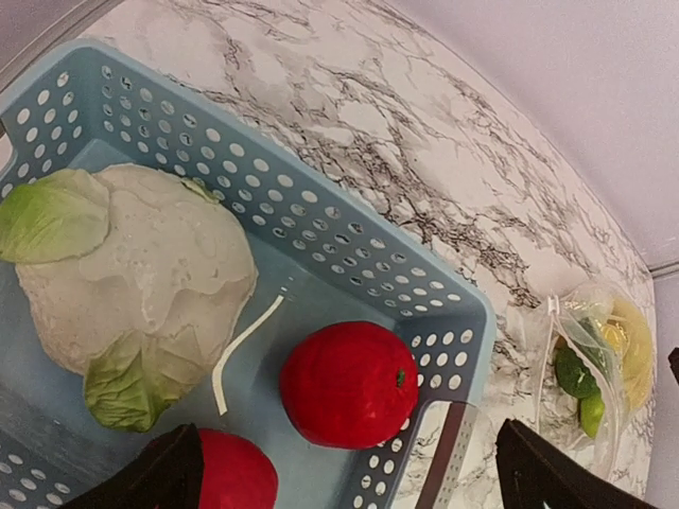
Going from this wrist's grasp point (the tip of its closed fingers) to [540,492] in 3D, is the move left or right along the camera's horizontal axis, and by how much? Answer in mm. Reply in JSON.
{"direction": "right", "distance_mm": 46}

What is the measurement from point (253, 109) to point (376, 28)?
0.758 ft

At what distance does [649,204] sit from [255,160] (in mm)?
795

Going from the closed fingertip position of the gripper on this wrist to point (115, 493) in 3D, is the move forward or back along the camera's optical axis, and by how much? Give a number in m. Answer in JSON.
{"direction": "back", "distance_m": 0.039}

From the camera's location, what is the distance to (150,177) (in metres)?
0.150

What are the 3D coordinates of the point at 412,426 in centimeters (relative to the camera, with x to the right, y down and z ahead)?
(4.0, 10.0, 20.0)

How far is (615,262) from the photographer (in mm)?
548

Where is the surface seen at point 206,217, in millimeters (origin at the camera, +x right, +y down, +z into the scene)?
(-67, -21, 163)

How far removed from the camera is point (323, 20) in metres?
0.336

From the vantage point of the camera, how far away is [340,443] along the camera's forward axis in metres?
0.174

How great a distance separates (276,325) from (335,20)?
0.340 meters

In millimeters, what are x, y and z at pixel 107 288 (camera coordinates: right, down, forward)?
(-93, 11, 118)

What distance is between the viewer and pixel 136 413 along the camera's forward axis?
124 millimetres

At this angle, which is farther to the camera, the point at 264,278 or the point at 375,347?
the point at 264,278

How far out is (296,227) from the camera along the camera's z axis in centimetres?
20.9

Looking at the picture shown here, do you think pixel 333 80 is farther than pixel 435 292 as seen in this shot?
Yes

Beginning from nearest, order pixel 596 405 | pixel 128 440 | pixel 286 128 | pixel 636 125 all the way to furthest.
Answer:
pixel 128 440
pixel 286 128
pixel 596 405
pixel 636 125

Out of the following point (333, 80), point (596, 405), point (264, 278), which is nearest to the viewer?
point (264, 278)

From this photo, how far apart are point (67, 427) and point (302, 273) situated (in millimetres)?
182

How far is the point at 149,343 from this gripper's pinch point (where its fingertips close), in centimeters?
8.8

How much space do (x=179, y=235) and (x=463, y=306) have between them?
0.165 meters

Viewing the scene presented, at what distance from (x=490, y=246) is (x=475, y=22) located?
34.4cm

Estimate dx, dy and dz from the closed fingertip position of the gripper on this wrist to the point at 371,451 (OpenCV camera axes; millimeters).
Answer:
(16, 72, 121)

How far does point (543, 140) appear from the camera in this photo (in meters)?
0.512

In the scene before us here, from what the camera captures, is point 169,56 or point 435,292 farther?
point 169,56

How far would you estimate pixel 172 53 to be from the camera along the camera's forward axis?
0.240 meters

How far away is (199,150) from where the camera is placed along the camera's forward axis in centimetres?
17.8
